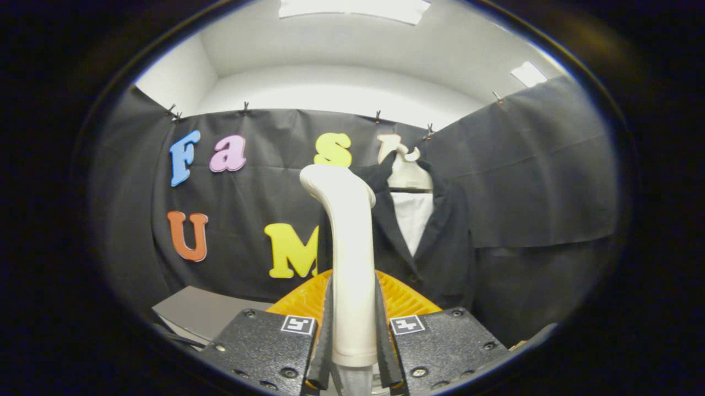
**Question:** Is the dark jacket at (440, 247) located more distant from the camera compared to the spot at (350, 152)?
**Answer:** No.

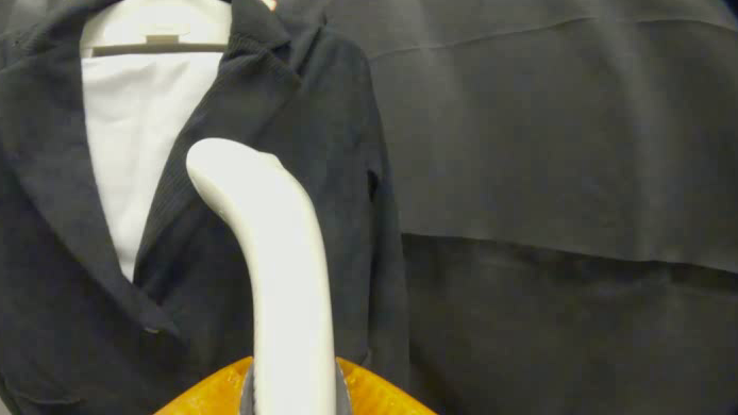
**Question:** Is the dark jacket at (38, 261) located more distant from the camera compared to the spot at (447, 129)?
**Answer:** No.

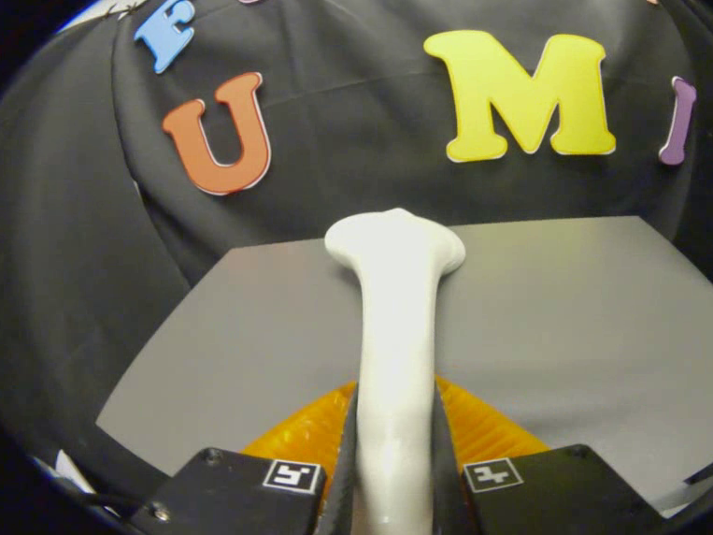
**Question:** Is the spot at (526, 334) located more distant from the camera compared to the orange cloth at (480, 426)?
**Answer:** Yes.

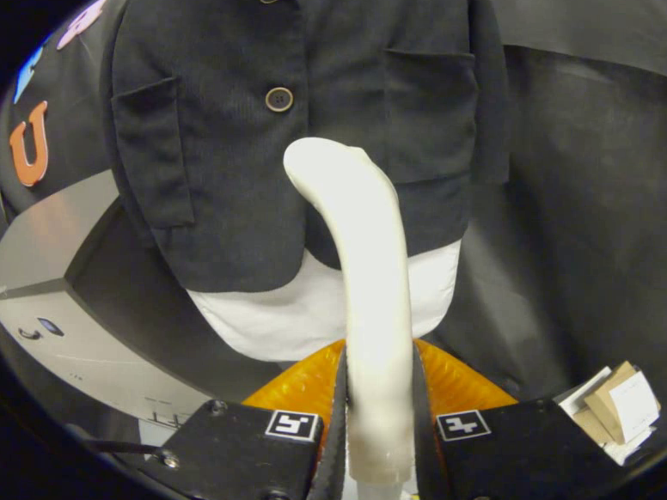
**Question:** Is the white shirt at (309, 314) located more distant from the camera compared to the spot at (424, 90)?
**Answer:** Yes.

